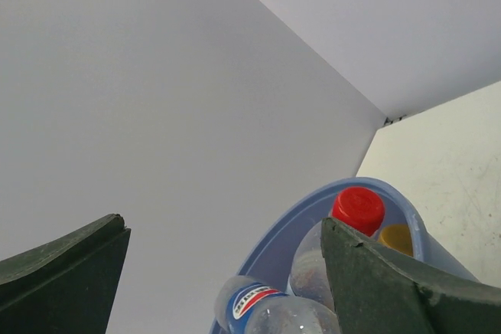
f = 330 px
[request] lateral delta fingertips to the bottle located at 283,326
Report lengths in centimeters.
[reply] Right by 3.6 cm
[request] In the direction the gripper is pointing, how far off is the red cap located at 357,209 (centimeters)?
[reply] 3.9 cm
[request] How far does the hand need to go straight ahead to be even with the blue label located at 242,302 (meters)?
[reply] 0.011 m
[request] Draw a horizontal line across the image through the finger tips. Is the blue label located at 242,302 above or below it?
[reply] Below
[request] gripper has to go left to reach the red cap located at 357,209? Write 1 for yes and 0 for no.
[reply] 0
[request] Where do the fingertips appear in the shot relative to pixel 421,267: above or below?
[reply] Above
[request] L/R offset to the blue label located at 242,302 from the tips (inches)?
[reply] Right by 0.5 in
